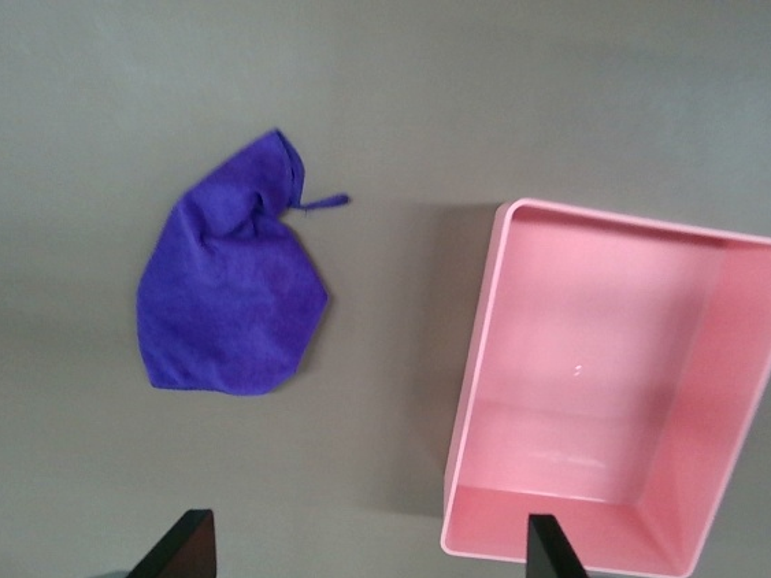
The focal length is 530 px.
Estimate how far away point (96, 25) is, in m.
0.440
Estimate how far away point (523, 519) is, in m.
0.537
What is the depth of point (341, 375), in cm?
54.1
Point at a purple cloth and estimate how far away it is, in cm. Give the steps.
Pixel: (233, 297)
Edges: (191, 388), (295, 151)
Span in pixels = √((295 - 191)² + (388 - 151)²) = 259 px
Real span ≈ 25.8 cm
Depth = focal length · real span / span in pixels = 530 · 25.8 / 259 = 52.8 cm
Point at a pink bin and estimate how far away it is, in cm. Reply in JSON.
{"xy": [629, 334], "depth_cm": 52.5}
